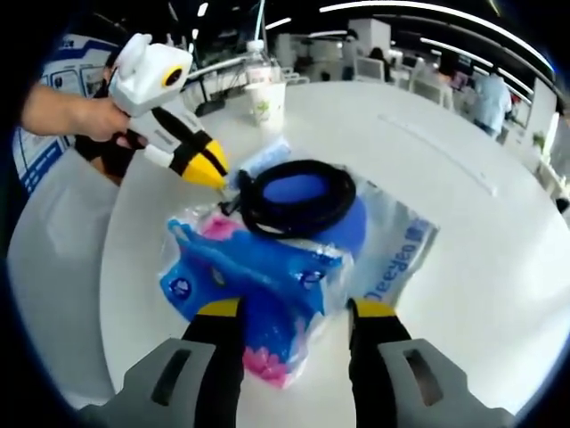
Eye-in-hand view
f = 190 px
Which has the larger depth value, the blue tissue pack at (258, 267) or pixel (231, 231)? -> pixel (231, 231)
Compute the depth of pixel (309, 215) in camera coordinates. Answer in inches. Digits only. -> 5.8
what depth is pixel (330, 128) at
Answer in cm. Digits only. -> 30.4
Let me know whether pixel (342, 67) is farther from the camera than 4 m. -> No
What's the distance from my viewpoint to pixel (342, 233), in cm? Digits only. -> 14.2
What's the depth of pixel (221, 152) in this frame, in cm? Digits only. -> 20.1
